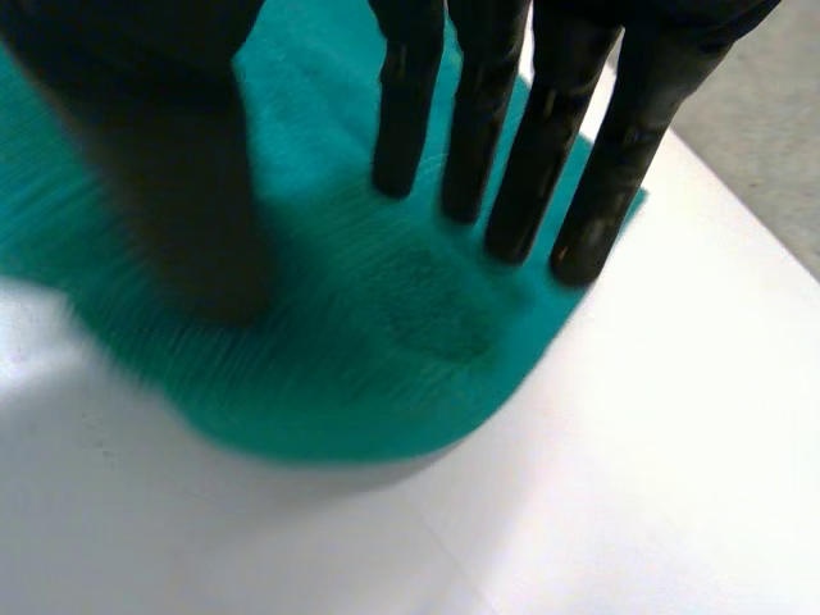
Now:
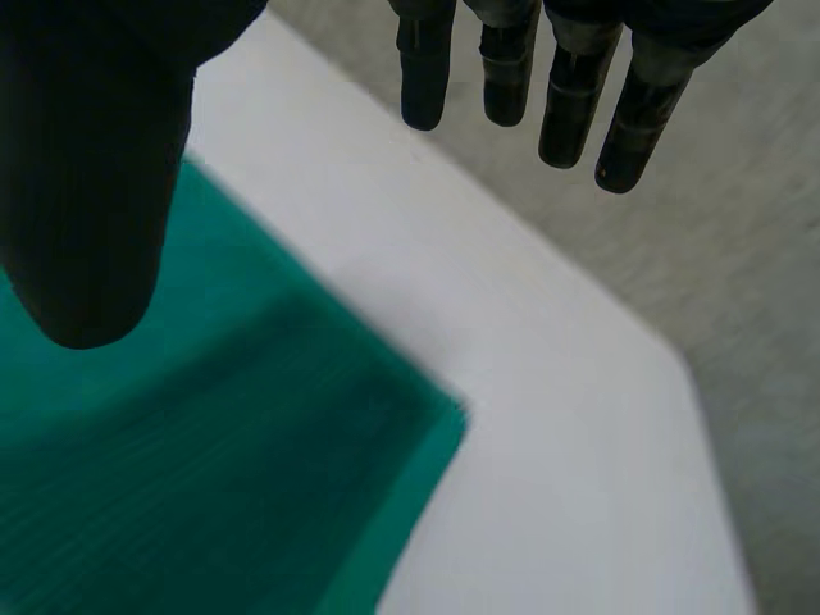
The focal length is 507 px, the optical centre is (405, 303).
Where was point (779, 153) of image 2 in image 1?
out of view
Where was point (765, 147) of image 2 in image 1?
out of view
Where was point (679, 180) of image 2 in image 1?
out of view
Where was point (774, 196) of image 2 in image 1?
out of view
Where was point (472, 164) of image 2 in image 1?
[698, 120]
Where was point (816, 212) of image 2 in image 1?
out of view
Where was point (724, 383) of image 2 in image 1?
out of view
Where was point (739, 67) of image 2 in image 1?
out of view
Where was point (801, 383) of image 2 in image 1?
out of view
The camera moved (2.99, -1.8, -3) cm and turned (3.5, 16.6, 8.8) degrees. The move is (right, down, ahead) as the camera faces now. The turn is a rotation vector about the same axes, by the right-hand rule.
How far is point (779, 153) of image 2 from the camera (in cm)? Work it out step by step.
Same point in image 1: out of view, so can't triangulate
Estimated depth ≈ 52.6 cm
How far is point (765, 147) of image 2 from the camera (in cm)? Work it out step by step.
Same point in image 1: out of view, so can't triangulate
Estimated depth ≈ 52.8 cm
